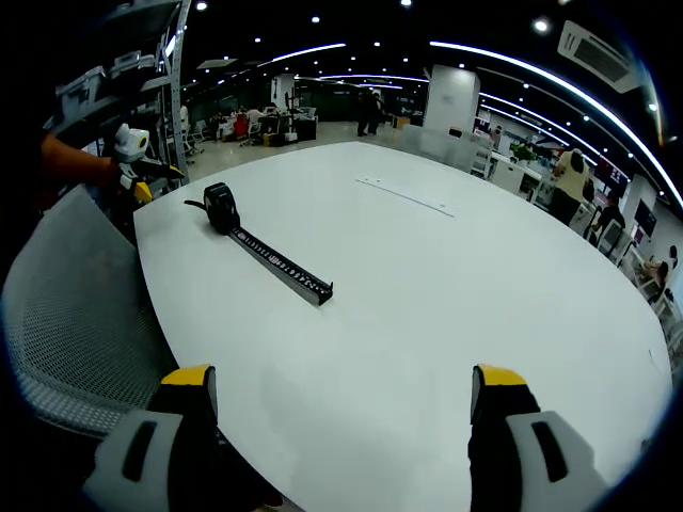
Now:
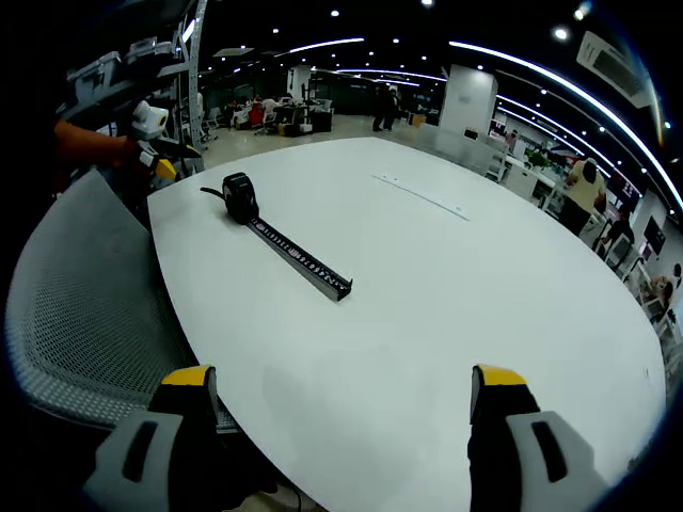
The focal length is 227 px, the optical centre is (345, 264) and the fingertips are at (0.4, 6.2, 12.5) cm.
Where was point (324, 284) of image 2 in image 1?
[305, 289]
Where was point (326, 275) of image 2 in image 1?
[306, 280]
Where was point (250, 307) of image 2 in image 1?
[232, 317]
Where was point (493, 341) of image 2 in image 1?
[487, 339]
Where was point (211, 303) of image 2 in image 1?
[195, 314]
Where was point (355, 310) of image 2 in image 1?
[342, 315]
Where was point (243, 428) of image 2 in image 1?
[232, 442]
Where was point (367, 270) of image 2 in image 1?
[351, 273]
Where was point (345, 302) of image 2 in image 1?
[328, 306]
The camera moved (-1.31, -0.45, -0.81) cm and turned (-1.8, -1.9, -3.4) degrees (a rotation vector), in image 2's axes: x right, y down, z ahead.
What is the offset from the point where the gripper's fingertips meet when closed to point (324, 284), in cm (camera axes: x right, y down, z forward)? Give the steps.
Same point in image 1: (305, 289)
Lens distortion: too large to triangulate
Depth ≈ 28.6 cm
Right of the camera = (x - centre x) · depth / focal length = (324 - 345) · 28.6 / 227 = -2.6 cm
Down from the camera = (y - centre y) · depth / focal length = (284 - 264) · 28.6 / 227 = 2.5 cm
From the fingertips = (right, down, depth) - fingertips = (-2.6, 2.5, 28.6) - (0.4, 6.2, 12.5) = (-3.0, -3.7, 16.1) cm
Would closing now pinch that exact spot? no
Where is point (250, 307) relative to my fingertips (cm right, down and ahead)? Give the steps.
Same point in image 1: (232, 317)
Lens distortion: too large to triangulate
Depth ≈ 25.9 cm
Right of the camera ≈ -11.8 cm
Down from the camera ≈ 5.3 cm
From the fingertips = (right, down, depth) - fingertips = (-11.8, 5.3, 25.9) - (0.4, 6.2, 12.5) = (-12.2, -0.9, 13.4) cm
Would closing now pinch that exact spot? no
